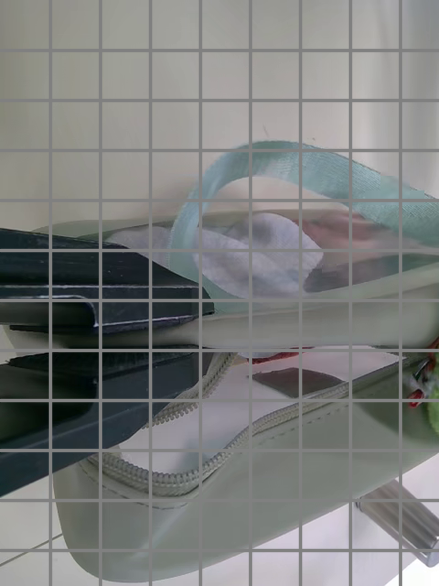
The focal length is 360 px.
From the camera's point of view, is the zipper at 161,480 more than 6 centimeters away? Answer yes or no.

yes

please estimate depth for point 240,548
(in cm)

It's about 11.4 centimeters away.

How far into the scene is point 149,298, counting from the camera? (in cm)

Approximately 6.6 centimeters.

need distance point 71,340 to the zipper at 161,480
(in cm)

It comes to 4.2 centimeters.

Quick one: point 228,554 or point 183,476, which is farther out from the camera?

Point 228,554, it's more distant.

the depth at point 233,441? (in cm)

I'd say 10.6 centimeters.

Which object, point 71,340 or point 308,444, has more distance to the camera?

Point 308,444 is deeper.

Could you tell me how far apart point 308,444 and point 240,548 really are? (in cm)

I'd say 3.9 centimeters.

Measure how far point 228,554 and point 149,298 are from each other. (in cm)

Around 9.5 centimeters.

